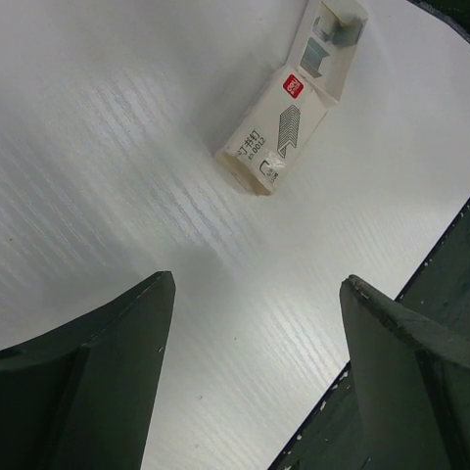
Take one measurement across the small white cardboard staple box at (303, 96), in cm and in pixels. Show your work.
True size ≈ 3.0 cm
Edges: (272, 77), (326, 110)
Apparent size = √((326 - 272)² + (110 - 77)²) = 63 px
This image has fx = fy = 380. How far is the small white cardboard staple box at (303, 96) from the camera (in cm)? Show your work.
Distance from the camera = focal length × true size / apparent size = 380 × 3.0 / 63 = 18.1 cm
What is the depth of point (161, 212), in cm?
16.0
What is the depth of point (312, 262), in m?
0.212
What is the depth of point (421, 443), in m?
0.076
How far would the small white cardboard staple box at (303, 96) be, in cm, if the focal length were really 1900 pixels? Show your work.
Distance from the camera = focal length × true size / apparent size = 1900 × 3.0 / 63 = 90.5 cm
